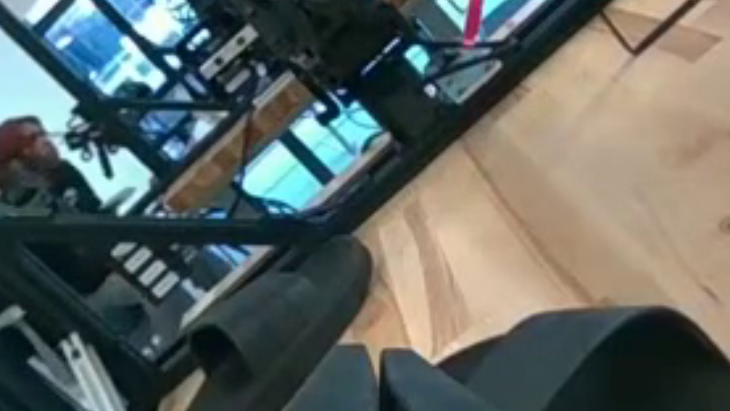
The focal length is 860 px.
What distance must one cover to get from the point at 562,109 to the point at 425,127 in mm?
153

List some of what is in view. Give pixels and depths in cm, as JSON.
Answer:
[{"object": "slide", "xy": [262, 335], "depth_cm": 59.7}]

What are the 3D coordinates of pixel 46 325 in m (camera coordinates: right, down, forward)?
(-0.296, 0.111, 0.780)

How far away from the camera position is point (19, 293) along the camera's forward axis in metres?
0.764

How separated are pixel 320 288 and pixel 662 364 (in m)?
0.370

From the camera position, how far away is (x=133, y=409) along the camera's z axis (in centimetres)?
80.4

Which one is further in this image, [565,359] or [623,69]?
[623,69]

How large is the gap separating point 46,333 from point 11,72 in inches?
134.02

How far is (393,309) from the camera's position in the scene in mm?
595

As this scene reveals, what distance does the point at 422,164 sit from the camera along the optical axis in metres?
0.770

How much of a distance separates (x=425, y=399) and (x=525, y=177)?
20.55 inches

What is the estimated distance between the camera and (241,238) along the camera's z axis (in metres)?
0.774

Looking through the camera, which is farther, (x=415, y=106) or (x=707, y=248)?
(x=415, y=106)

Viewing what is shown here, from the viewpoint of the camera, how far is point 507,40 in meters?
0.774

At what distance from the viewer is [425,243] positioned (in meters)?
0.640

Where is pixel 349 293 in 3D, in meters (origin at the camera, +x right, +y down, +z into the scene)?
(-0.013, 0.064, 0.629)

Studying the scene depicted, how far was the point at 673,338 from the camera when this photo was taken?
0.951 ft

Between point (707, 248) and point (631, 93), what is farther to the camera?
point (631, 93)
